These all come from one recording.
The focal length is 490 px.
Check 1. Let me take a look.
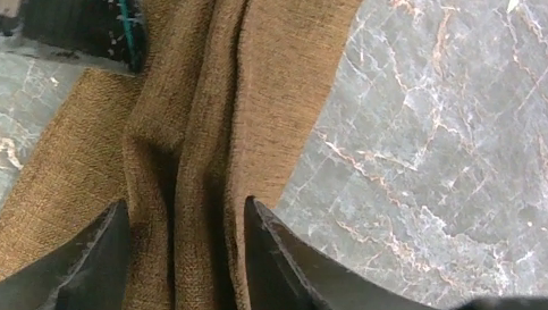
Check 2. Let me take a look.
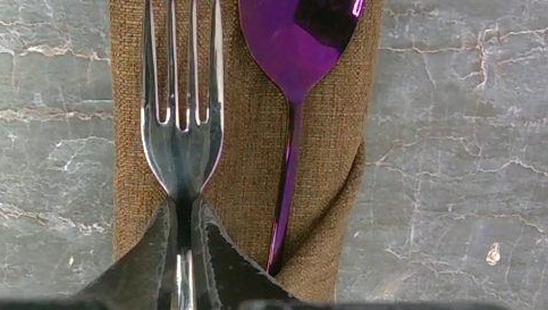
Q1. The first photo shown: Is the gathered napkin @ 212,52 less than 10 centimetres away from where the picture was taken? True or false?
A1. False

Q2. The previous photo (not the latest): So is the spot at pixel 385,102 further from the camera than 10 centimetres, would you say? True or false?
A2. True

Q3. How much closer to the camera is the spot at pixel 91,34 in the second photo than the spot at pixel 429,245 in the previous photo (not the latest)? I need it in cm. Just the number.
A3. 11.5

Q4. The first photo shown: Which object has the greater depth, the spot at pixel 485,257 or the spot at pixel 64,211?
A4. spot at pixel 485,257

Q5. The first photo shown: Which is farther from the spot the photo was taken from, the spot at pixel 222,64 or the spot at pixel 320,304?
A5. spot at pixel 222,64

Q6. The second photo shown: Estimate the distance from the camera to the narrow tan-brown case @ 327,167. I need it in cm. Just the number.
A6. 18.6

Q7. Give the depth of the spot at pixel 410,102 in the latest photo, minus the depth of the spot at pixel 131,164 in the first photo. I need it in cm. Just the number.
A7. 2.9

